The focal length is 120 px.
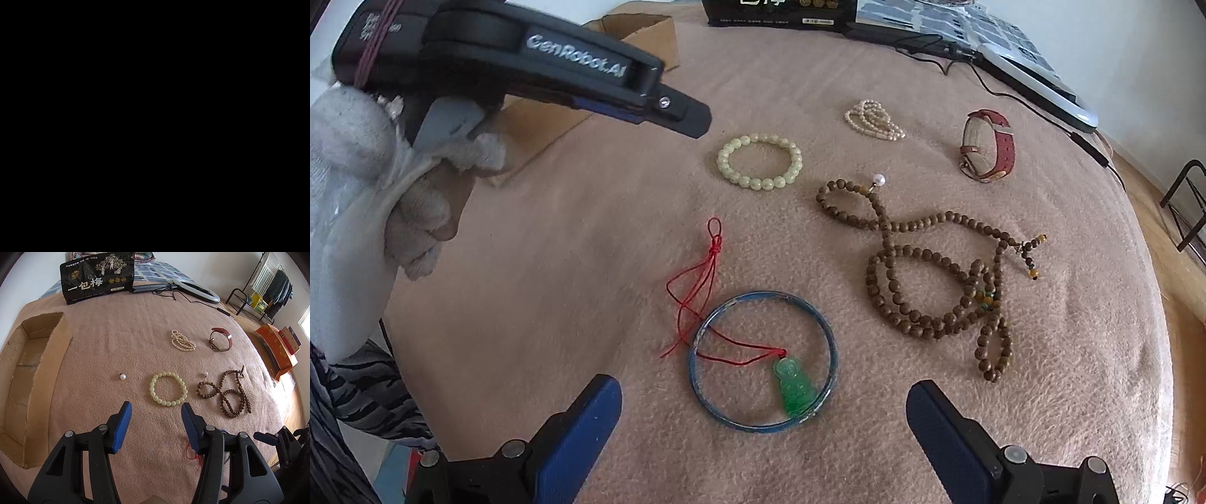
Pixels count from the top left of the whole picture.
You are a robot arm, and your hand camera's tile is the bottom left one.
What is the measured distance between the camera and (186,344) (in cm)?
24.6

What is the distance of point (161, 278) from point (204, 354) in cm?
58.8

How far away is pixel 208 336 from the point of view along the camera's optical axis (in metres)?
0.28

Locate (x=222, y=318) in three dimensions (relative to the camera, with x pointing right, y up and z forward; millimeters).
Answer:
(262, 216, 373)

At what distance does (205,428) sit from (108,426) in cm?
7.0

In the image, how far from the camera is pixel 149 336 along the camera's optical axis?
0.23 metres

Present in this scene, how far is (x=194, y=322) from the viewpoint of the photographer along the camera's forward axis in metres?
0.30

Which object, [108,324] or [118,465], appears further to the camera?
[108,324]

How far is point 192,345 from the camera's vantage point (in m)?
0.25

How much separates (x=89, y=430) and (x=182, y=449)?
5.26 inches

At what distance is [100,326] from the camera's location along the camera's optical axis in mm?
226

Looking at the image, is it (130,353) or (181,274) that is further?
(181,274)

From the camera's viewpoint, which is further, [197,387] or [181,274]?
[181,274]

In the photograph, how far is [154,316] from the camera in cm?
27.3

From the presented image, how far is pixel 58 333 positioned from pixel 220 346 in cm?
34.3

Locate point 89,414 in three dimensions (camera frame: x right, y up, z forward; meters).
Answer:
(-0.093, -0.057, 0.143)

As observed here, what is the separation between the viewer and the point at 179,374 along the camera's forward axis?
0.674ft
